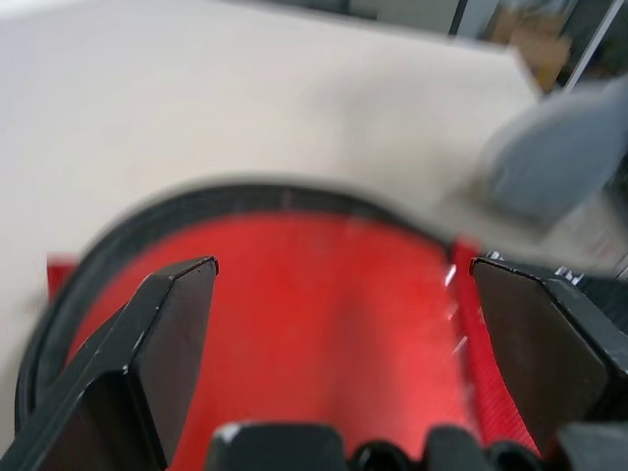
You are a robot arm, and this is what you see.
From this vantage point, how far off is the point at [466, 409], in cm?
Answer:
~15.1cm
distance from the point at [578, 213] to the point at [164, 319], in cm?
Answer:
~30.6cm
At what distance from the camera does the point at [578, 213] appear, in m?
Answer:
~0.279m
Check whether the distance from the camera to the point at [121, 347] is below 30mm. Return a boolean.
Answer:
False
